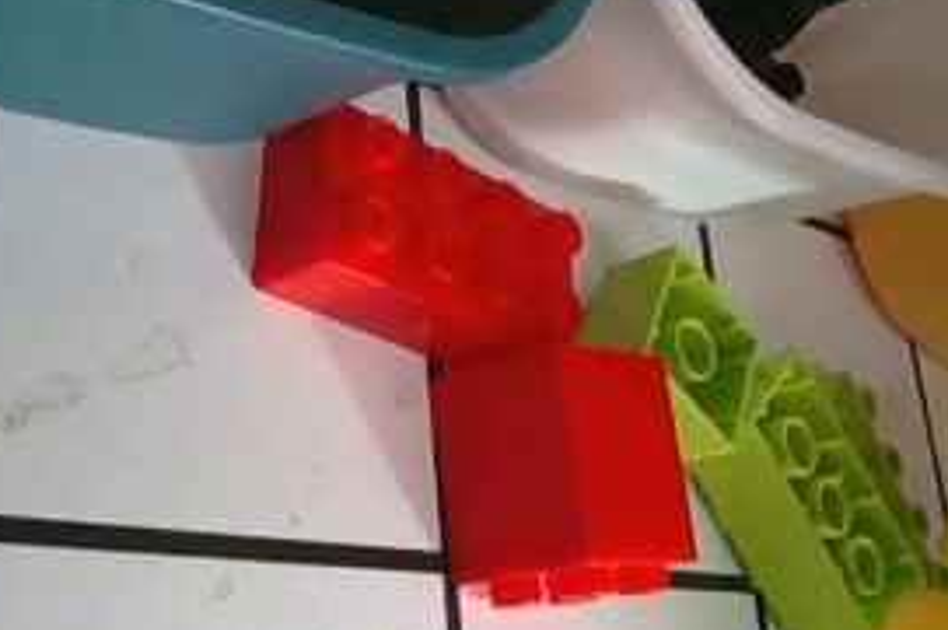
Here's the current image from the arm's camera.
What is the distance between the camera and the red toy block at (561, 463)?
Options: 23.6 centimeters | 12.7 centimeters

23.6 centimeters

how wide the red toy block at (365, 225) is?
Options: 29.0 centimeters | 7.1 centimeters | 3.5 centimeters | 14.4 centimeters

3.5 centimeters

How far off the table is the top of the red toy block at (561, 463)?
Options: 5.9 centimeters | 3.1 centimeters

3.1 centimeters

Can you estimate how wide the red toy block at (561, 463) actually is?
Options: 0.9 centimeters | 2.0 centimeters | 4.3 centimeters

4.3 centimeters

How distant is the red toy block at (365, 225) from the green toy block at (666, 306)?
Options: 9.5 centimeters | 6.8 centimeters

9.5 centimeters

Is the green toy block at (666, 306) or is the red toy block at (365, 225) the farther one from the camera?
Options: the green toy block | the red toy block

the green toy block

